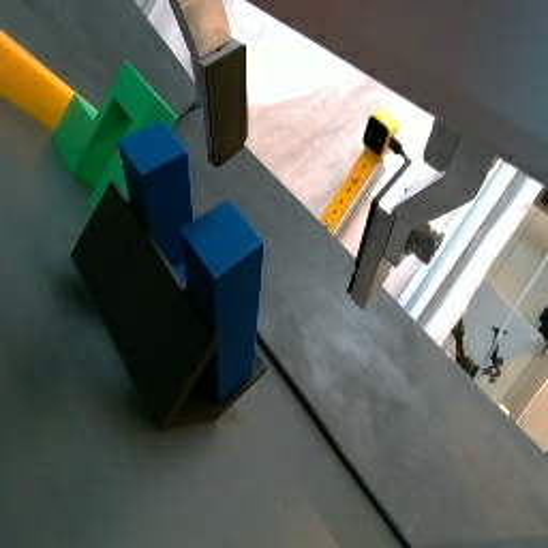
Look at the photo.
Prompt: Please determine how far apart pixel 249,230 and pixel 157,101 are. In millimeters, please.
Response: About 187 millimeters

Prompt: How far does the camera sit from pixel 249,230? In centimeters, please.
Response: About 16.9 centimeters

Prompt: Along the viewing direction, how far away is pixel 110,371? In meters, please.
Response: About 0.180 meters

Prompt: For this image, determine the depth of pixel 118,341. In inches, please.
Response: About 7.8 inches

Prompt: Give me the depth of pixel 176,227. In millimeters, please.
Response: About 220 millimeters

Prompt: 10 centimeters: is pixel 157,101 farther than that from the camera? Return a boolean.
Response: True

